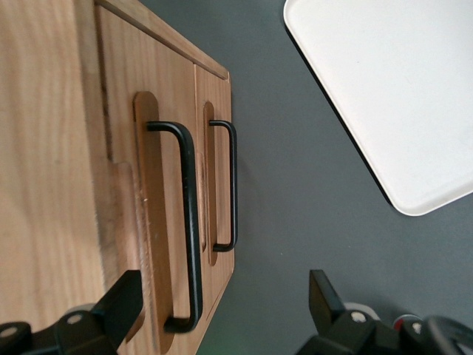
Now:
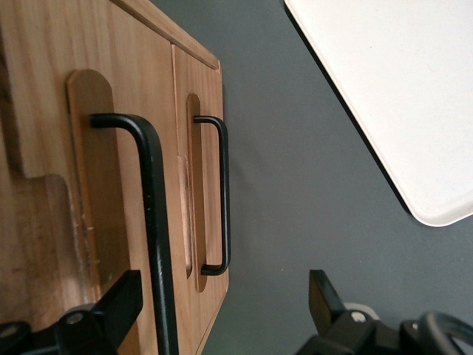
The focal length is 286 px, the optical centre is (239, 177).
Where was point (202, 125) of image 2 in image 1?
[215, 127]
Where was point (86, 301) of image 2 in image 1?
[140, 252]
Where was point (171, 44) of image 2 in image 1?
[193, 64]
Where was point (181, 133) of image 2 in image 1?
[199, 134]
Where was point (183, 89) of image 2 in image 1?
[201, 99]
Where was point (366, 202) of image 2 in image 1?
[354, 194]
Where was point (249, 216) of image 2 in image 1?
[253, 206]
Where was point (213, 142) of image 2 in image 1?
[223, 141]
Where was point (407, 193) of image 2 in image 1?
[389, 187]
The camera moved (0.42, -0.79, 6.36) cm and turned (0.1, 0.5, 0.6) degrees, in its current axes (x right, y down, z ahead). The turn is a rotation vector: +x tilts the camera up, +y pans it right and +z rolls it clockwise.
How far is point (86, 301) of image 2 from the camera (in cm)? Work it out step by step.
Same point in image 1: (140, 252)
Lens distortion: small
With the camera's turn undone = (140, 252) rotated by (-0.1, -0.5, -0.6) degrees = (138, 254)
Parallax in x = 138 - 86 = 52 px
Pixels from centre = 138 - 239 = -101 px
Depth = (focal length × move right - pixels from centre × move ahead) / parallax = (286 × 0.42 - (-101) × 6.36) / 52 = (120.12 - (-642.36)) / 52 = 762.48 / 52 = 14.7 cm
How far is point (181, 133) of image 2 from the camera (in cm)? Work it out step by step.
Same point in image 1: (199, 134)
Lens distortion: small
With the camera's turn undone = (199, 134) rotated by (-0.1, -0.5, -0.6) degrees = (196, 135)
Parallax in x = 196 - 181 = 15 px
Pixels from centre = 196 - 239 = -43 px
Depth = (focal length × move right - pixels from centre × move ahead) / parallax = (286 × 0.42 - (-43) × 6.36) / 15 = (120.12 - (-273.48)) / 15 = 393.6 / 15 = 26.2 cm
